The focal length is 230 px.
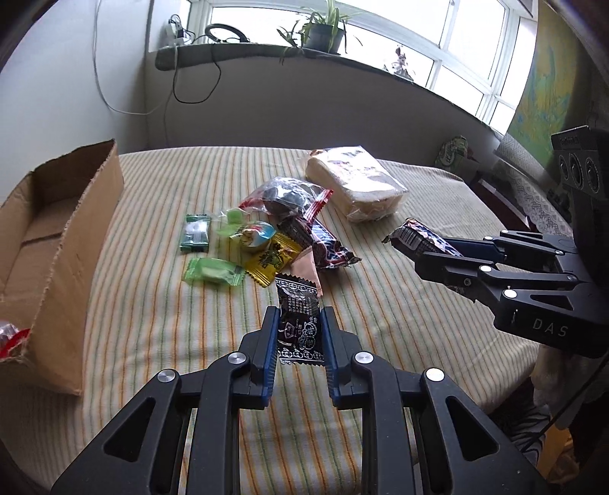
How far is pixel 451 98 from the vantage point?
1242 mm

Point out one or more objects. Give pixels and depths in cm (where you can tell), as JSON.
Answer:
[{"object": "wrapped bread loaf", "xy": [354, 183], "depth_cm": 23.8}, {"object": "striped tablecloth", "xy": [171, 324], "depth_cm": 13.1}, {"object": "open cardboard box", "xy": [57, 244]}, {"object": "small black candy packet", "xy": [299, 322], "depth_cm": 11.2}, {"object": "yellow packet", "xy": [272, 259], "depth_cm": 17.7}]

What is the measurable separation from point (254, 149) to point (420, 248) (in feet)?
0.938

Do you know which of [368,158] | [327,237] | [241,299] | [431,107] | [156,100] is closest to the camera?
[241,299]

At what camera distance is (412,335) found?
0.514 ft

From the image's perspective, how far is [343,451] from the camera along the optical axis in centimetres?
9.5

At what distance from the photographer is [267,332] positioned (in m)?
0.094

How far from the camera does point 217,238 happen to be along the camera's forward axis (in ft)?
0.629

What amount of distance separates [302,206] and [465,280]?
13.8 centimetres

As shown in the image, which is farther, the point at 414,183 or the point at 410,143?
the point at 410,143

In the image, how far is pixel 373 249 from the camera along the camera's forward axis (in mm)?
219

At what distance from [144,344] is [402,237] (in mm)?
177

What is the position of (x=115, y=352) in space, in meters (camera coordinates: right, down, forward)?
(-0.118, 0.063, 0.106)

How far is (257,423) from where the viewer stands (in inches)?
4.00

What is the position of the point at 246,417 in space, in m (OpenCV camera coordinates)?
(-0.029, 0.090, 0.103)

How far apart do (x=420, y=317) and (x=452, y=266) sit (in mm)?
73

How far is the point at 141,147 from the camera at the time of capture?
53.9 centimetres

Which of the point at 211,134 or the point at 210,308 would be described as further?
the point at 211,134
